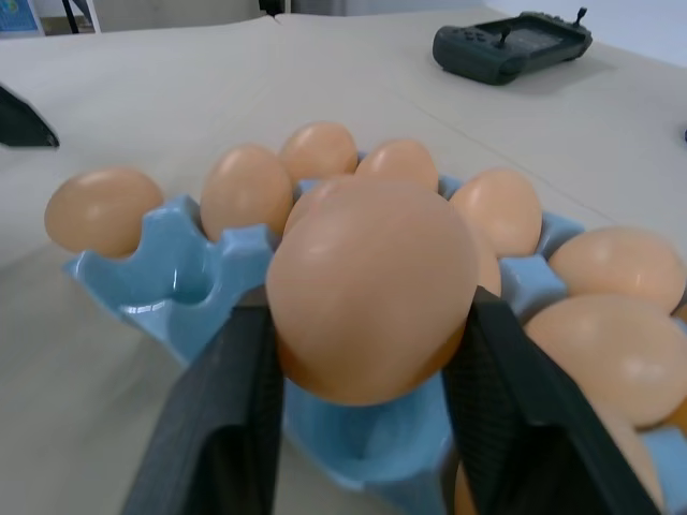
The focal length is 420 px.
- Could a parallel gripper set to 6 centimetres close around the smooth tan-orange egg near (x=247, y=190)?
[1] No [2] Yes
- 2
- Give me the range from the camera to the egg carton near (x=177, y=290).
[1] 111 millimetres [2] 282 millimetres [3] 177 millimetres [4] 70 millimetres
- 3
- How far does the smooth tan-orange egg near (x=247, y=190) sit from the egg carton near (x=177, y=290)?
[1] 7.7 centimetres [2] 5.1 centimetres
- 2
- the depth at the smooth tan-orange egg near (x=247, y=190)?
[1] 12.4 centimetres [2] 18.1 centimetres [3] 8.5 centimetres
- 2
